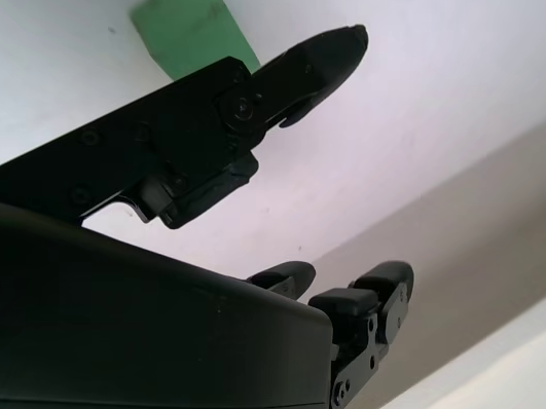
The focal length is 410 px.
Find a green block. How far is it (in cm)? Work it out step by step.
Position in the image: (184, 23)
Endpoints: (155, 60), (230, 14)
Size in pixels = √((230 - 155)² + (60 - 14)²) = 88 px
Real size ≈ 4.9 cm
Depth = focal length · real size / size in pixels = 410 · 4.9 / 88 = 22.8 cm
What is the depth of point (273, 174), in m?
0.459
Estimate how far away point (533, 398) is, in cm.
62.2
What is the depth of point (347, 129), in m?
0.465
